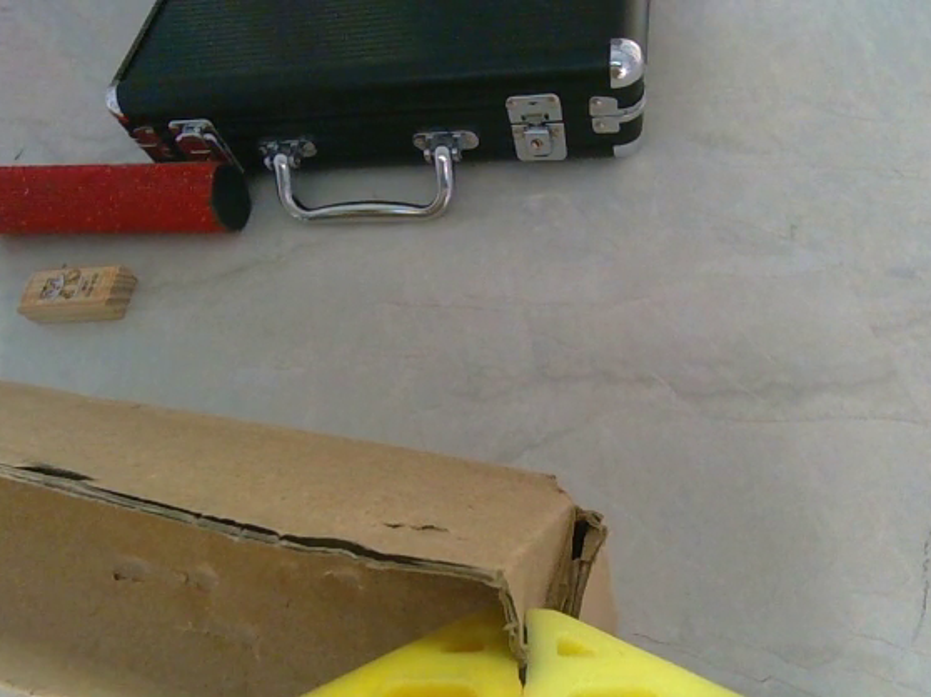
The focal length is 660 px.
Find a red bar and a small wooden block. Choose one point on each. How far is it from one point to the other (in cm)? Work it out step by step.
Red bar: pixel (110, 199), depth ≈ 36.8 cm
Small wooden block: pixel (77, 292), depth ≈ 36.8 cm
Gap across the image ≈ 5.6 cm
Depth gap = 36.8 - 36.8 = 0.0 cm
Straight-line distance = √(gap across the image² + depth gap²) = √(5.6² + 0.0²) = 5.6 cm
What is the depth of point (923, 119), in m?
0.334
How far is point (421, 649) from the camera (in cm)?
7.8
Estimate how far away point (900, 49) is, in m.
0.358
